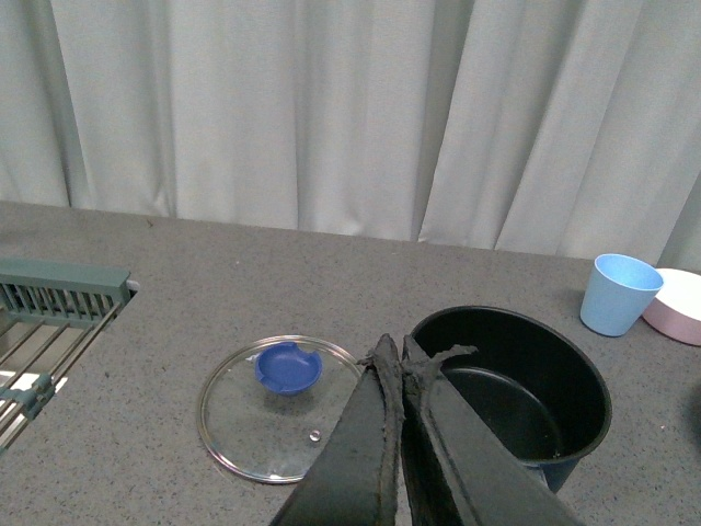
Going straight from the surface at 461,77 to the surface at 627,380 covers 16.3 inches.
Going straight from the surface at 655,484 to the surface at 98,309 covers 25.9 inches.
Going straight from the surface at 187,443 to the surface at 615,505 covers 14.5 inches.
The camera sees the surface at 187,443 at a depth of 15.1 inches.
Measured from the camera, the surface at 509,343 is 17.2 inches away.
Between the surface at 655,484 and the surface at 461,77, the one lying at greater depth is the surface at 461,77.
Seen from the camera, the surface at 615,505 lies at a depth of 14.3 inches.
